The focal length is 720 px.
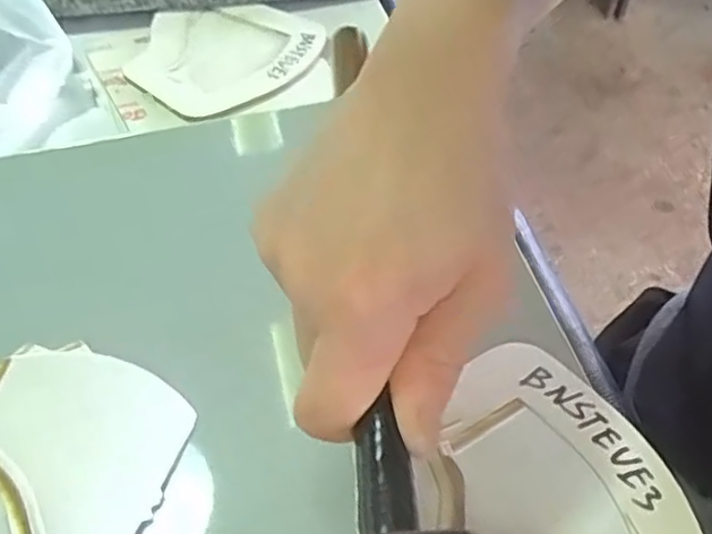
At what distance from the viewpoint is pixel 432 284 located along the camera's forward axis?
0.199 m

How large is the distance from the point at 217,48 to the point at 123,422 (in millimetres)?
289

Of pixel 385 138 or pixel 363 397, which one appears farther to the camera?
pixel 385 138

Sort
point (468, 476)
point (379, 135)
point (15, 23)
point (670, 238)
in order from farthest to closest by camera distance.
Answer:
point (670, 238) > point (15, 23) > point (468, 476) > point (379, 135)

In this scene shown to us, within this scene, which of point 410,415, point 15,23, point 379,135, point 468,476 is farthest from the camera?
point 15,23

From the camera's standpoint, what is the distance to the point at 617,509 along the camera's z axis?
0.781ft

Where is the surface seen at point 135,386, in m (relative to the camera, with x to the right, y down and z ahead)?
(-0.085, 0.047, 0.285)

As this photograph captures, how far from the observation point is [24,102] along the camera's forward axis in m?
0.435

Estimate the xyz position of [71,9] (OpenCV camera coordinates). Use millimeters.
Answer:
(-195, -178, 513)

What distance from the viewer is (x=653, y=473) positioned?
9.65 inches

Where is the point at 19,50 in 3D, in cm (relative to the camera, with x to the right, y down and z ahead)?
(-20.2, -13.1, 44.9)

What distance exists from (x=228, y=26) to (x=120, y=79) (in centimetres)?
8.8

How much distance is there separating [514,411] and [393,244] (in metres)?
0.100

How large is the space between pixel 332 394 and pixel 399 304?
3.2cm

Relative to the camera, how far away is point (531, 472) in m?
0.249

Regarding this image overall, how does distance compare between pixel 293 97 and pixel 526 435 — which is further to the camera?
pixel 293 97

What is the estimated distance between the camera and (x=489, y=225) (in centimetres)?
20.8

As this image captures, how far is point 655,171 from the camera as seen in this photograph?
1554mm

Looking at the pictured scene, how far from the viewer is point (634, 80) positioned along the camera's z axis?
186.4 centimetres

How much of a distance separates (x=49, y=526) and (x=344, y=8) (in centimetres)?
41.3

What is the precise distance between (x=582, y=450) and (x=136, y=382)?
0.171 meters

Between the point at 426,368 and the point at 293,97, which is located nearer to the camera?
the point at 426,368

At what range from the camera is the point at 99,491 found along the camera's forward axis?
0.254 metres
